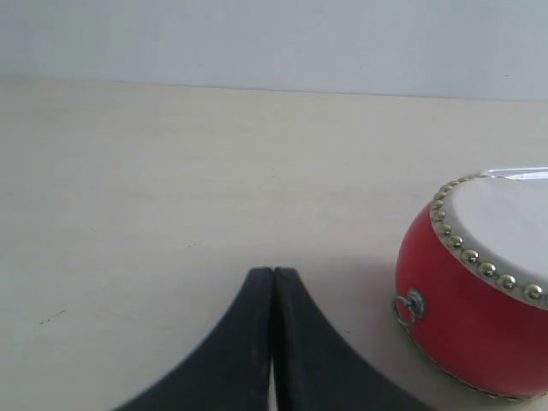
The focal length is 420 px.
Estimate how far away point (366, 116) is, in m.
0.62
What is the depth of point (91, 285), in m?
0.33
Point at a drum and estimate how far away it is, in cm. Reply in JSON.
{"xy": [462, 334], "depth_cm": 25.0}
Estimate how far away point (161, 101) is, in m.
0.60
